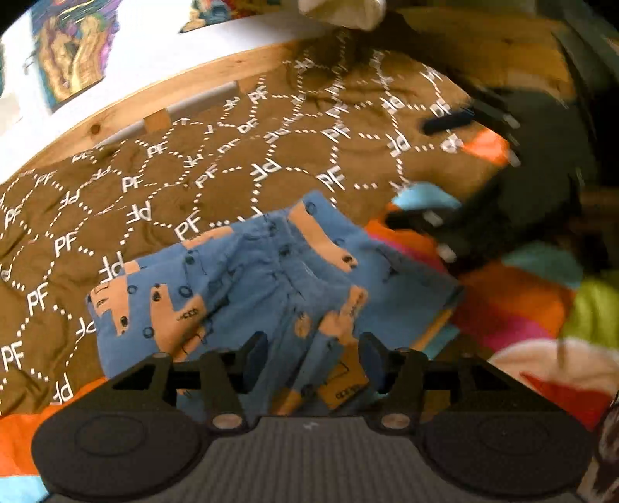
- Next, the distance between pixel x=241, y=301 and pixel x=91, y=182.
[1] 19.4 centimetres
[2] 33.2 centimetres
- [2]
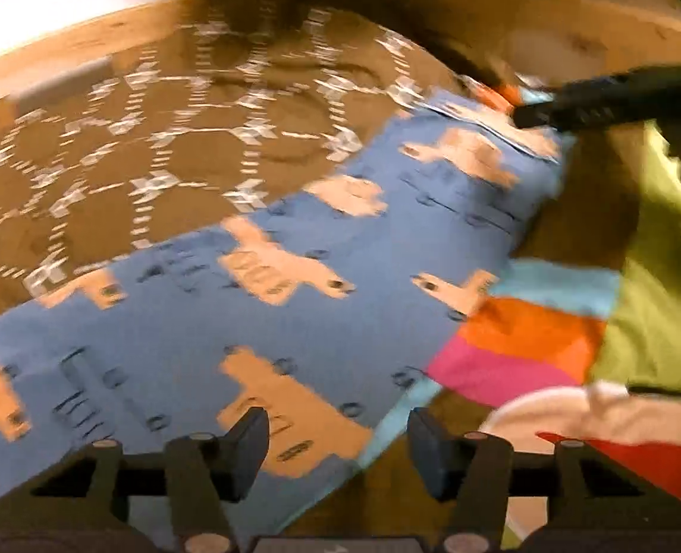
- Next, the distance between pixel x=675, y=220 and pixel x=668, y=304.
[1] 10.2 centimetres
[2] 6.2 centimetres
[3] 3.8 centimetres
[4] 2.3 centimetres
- [1]
